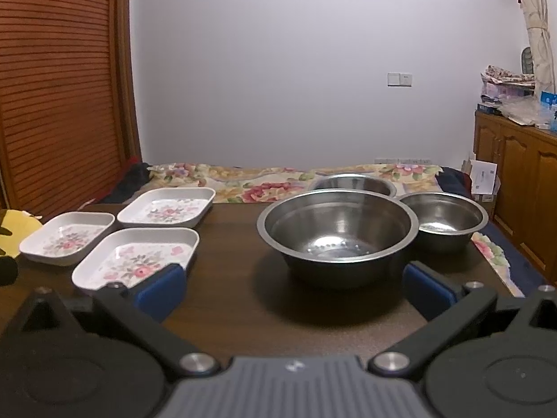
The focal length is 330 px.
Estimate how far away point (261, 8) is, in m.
2.021
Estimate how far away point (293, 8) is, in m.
2.009
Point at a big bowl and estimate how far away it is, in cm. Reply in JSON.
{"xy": [338, 238], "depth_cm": 41.9}
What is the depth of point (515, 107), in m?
1.655
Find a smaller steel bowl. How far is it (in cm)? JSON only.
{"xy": [450, 218], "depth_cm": 43.1}
